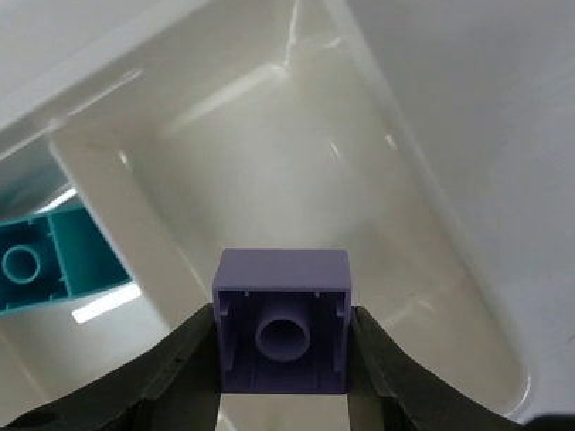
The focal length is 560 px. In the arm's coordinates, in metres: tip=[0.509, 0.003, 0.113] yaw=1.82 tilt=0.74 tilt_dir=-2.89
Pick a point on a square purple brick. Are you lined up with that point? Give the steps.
Square purple brick: at (282, 316)
Where the gripper would land if lowered vertically: (283, 319)
Error right in the image: about 0.001 m
Error up in the image: about 0.006 m
Image right, in the arm's axes = (cos(yaw), sin(yaw)) = (cos(1.82), sin(1.82)) = (-0.247, 0.969)
Image up, in the arm's axes = (-sin(yaw), cos(yaw)) = (-0.969, -0.247)
Move = error right * image right + error up * image up = 0.001 * (-0.247, 0.969) + 0.006 * (-0.969, -0.247) = (-0.006, -0.001) m
Goal = tip + move = (0.509, 0.003) + (-0.006, -0.001) = (0.503, 0.002) m
Distance to move = sqrt((-0.006)^2 + (-0.001)^2) = 0.006 m
Lined up (within 0.02 m)? 0.006 < 0.02, so yes
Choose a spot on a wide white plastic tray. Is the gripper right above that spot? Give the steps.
Wide white plastic tray: at (428, 196)
Where the gripper would land if lowered vertically: (283, 319)
Error right in the image: about 0.038 m
Error up in the image: about 0.033 m
Image right, in the arm's axes = (cos(yaw), sin(yaw)) = (cos(1.82), sin(1.82)) = (-0.247, 0.969)
Image up, in the arm's axes = (-sin(yaw), cos(yaw)) = (-0.969, -0.247)
Move = error right * image right + error up * image up = 0.038 * (-0.247, 0.969) + 0.033 * (-0.969, -0.247) = (-0.041, 0.029) m
Goal = tip + move = (0.509, 0.003) + (-0.041, 0.029) = (0.468, 0.032) m
Distance to move = sqrt((-0.041)^2 + 0.029^2) = 0.050 m
Lined up (within 0.02 m)? 0.050 >= 0.02, so no
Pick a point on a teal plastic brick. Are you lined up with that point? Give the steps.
Teal plastic brick: at (26, 271)
Where the gripper would land if lowered vertically: (283, 319)
Error right in the image: about -0.094 m
Error up in the image: about 0.005 m
Image right, in the arm's axes = (cos(yaw), sin(yaw)) = (cos(1.82), sin(1.82)) = (-0.247, 0.969)
Image up, in the arm's axes = (-sin(yaw), cos(yaw)) = (-0.969, -0.247)
Move = error right * image right + error up * image up = -0.094 * (-0.247, 0.969) + 0.005 * (-0.969, -0.247) = (0.018, -0.092) m
Goal = tip + move = (0.509, 0.003) + (0.018, -0.092) = (0.527, -0.089) m
Distance to move = sqrt(0.018^2 + (-0.092)^2) = 0.094 m
Lined up (within 0.02 m)? 0.094 >= 0.02, so no
